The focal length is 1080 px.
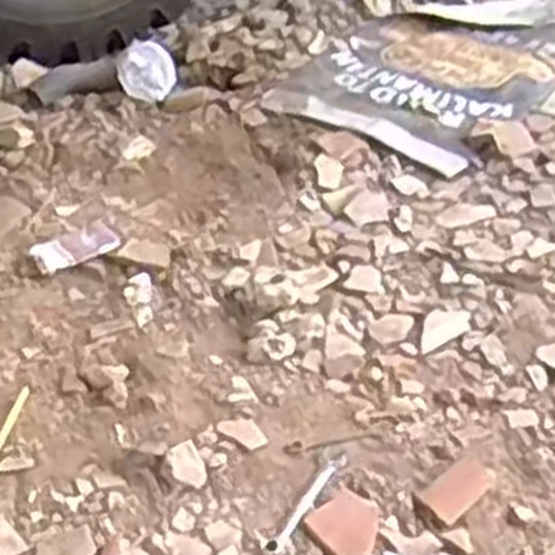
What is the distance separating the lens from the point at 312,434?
1.245 metres

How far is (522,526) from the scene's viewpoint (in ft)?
3.712

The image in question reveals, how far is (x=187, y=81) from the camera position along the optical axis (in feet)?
6.359

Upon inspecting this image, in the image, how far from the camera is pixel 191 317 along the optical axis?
1.423m

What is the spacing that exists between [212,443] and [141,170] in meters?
0.609

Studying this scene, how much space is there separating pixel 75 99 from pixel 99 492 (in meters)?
0.899

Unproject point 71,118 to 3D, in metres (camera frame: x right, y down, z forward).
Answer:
(-0.341, -0.262, 1.810)

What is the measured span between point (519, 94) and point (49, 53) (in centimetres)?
81.4

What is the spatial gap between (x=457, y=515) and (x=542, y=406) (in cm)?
21.2

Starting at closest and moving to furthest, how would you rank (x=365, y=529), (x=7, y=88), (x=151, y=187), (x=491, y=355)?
1. (x=365, y=529)
2. (x=491, y=355)
3. (x=151, y=187)
4. (x=7, y=88)

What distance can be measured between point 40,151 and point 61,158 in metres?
0.041

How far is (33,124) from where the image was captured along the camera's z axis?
179.5 cm

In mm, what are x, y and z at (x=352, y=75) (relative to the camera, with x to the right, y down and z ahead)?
(129, -343, 1885)

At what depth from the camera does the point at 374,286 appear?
4.808 ft

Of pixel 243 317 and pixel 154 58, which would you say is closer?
pixel 243 317

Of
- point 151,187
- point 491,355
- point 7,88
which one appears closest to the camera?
point 491,355

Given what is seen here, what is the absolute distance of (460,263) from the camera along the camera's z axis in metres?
1.494

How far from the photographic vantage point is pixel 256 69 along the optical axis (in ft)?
6.334

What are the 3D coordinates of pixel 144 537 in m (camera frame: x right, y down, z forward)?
(-0.140, 0.273, 1.119)

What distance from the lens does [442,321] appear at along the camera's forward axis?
1412mm

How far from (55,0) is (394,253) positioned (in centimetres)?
79.3

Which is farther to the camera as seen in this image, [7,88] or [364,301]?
[7,88]
